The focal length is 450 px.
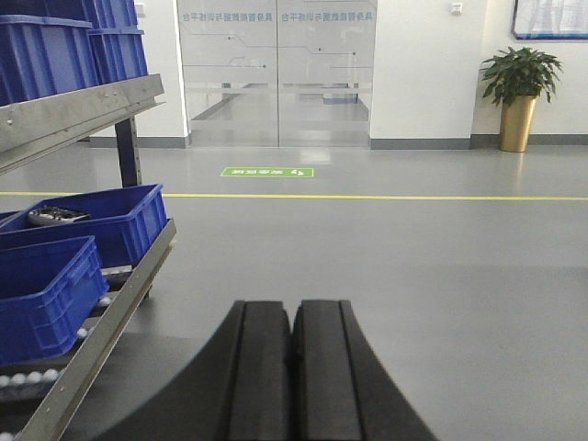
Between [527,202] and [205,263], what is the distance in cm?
206.3

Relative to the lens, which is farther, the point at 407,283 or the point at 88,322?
the point at 407,283

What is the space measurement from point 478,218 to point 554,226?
390 millimetres

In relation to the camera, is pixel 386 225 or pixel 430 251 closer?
pixel 430 251

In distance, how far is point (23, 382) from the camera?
0.92 metres

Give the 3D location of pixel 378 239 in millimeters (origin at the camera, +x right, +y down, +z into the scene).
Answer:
(485, 204, 2383)

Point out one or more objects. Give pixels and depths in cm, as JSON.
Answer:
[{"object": "rack", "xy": [119, 303], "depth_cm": 117.6}]

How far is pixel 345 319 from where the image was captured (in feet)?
0.37

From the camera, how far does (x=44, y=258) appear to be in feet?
3.84

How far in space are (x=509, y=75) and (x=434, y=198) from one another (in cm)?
174.0

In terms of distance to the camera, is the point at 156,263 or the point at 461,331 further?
the point at 461,331

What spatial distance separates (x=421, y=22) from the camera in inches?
157.55

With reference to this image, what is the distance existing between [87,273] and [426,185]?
260.0 cm

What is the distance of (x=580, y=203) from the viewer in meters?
2.82

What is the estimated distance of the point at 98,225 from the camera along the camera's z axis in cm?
131.1

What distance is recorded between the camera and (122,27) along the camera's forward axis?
4.316ft

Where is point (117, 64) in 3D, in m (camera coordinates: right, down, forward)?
(-0.485, -0.390, 1.286)

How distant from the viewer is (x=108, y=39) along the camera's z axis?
123.5 cm
